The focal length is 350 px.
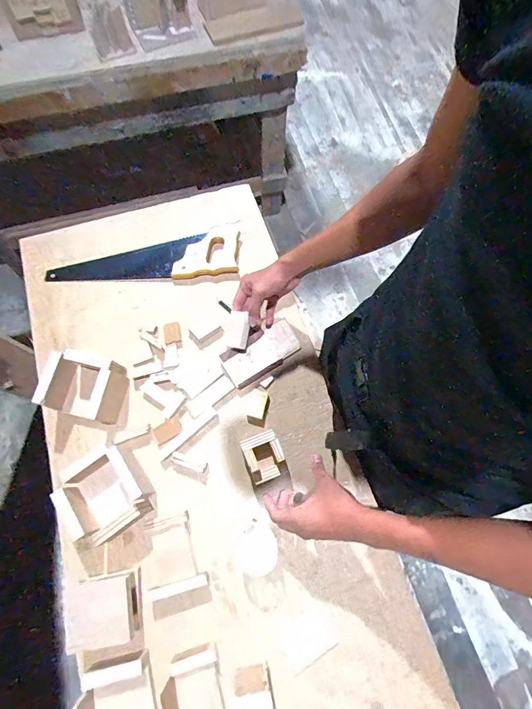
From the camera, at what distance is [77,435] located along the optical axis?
2.118 ft

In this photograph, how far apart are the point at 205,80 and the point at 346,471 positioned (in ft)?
3.624

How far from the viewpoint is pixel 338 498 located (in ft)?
1.634

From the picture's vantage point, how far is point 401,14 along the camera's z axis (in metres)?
2.026

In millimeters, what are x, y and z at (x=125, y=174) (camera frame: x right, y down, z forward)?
(-529, -674, 1332)

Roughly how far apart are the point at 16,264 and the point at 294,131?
58.95 inches

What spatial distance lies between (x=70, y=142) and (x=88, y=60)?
8.95 inches

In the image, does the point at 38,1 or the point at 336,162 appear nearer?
the point at 38,1

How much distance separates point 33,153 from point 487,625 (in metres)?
2.118

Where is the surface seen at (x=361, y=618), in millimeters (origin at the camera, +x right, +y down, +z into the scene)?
(152, 420, 564)

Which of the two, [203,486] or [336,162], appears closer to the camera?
[203,486]

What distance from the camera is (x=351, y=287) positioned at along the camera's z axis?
1553mm

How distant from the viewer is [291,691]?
0.526 meters

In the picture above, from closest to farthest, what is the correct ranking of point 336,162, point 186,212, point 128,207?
1. point 186,212
2. point 128,207
3. point 336,162

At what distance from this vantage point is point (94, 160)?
1.206m

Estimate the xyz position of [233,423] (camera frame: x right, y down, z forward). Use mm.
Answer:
(-60, 127, 656)

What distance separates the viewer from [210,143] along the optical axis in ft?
4.202

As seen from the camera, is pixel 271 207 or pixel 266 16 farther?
pixel 271 207

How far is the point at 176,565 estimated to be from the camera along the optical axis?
567 millimetres

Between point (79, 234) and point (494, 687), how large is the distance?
1775mm

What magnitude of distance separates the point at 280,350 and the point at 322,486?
27.0cm

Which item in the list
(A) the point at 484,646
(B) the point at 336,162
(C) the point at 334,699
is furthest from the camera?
(B) the point at 336,162

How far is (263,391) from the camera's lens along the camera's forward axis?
670 millimetres
